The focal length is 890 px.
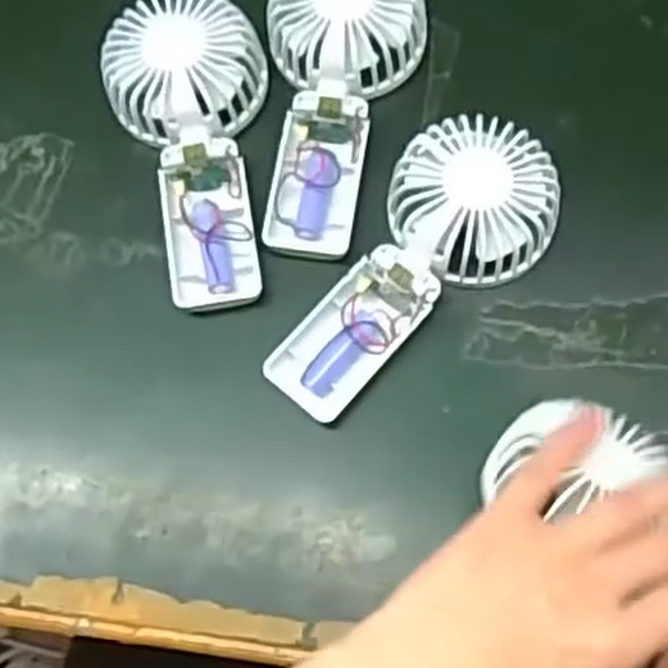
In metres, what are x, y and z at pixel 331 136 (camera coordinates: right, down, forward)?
(-0.001, -0.106, 0.486)

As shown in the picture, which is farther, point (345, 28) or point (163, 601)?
point (345, 28)

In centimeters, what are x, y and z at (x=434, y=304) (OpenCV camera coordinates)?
(5.1, -1.5, 45.2)

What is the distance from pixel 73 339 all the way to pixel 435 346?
19.0 centimetres

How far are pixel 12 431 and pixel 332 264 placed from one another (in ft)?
0.61

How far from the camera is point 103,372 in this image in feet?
1.53

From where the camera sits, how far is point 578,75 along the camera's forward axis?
50.0 cm

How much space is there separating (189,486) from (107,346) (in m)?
0.09

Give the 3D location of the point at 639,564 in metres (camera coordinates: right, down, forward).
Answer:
(0.116, 0.088, 0.326)

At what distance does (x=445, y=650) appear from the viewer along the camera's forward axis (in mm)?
316

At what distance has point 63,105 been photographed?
53.0 centimetres

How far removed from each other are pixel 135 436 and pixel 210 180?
0.14m

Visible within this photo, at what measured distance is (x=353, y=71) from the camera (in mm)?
486

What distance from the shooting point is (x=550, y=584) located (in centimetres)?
32.0

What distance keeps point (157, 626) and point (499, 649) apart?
0.18 m

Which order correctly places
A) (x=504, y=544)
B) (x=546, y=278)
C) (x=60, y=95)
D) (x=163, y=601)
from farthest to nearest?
1. (x=60, y=95)
2. (x=546, y=278)
3. (x=163, y=601)
4. (x=504, y=544)

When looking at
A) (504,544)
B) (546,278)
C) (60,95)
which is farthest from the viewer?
(60,95)

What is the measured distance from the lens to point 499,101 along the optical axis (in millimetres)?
499

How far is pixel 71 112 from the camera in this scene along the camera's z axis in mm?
529

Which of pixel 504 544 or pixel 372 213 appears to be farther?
pixel 372 213

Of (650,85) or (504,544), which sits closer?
(504,544)

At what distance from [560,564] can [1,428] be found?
0.29m

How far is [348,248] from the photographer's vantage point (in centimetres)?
46.8
